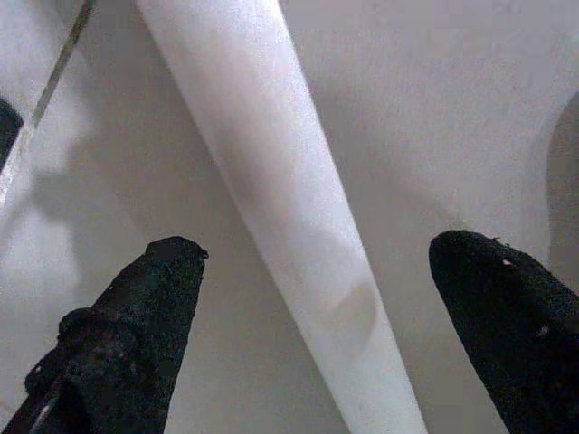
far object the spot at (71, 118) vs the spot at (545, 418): the spot at (71, 118)
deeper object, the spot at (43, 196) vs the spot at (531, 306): the spot at (43, 196)
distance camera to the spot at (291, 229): 11.6 centimeters
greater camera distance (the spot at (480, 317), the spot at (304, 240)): the spot at (304, 240)
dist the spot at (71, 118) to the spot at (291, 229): 10.2 centimeters
